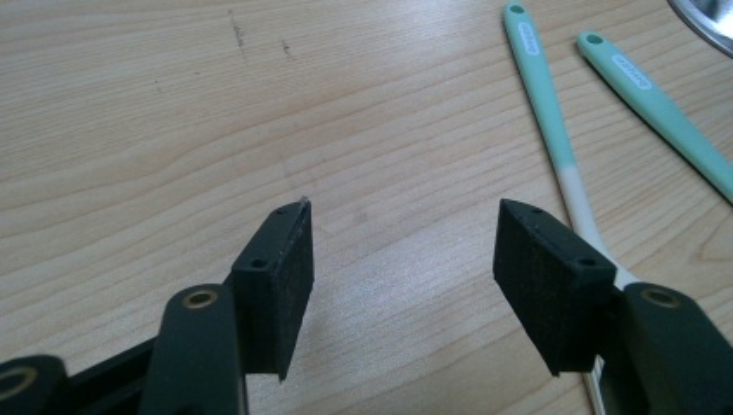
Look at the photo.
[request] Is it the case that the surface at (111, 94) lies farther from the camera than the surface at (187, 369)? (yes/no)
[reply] Yes
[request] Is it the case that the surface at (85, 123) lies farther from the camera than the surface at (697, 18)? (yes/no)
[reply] No
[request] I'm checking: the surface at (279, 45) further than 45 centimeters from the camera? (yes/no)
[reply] No
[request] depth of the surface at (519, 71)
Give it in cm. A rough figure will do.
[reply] Looks like 19 centimeters.
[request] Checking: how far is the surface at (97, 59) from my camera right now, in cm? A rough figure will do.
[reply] Its depth is about 18 centimeters.
